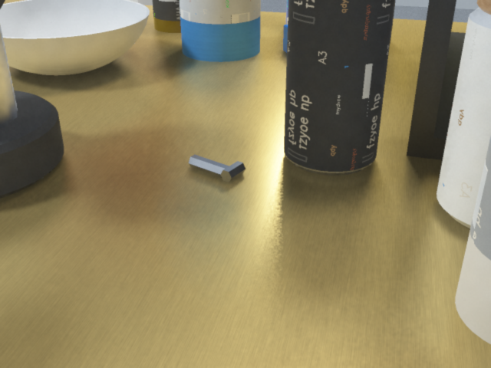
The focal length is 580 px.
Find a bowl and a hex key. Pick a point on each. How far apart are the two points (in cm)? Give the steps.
Bowl: at (69, 23), depth ≈ 67.0 cm
Hex key: at (217, 168), depth ≈ 39.1 cm
Offset across the image ≈ 25.3 cm
Depth offset = 67.0 - 39.1 = 27.9 cm
Total distance = √(offset across the image² + depth offset²) = √(25.3² + 27.9²) = 37.7 cm
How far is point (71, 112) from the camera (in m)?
0.50
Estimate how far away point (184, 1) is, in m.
0.61
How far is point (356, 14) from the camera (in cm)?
34.0
